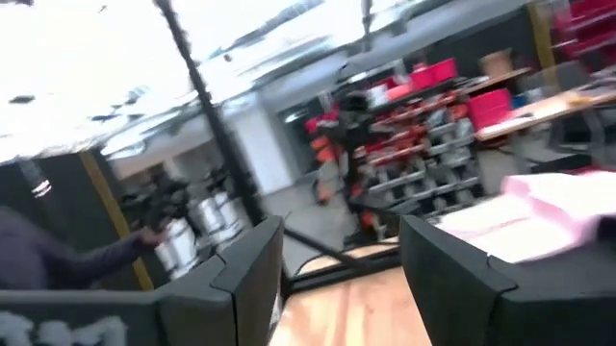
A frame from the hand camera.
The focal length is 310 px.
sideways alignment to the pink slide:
0.29 m right
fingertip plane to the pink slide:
0.27 m
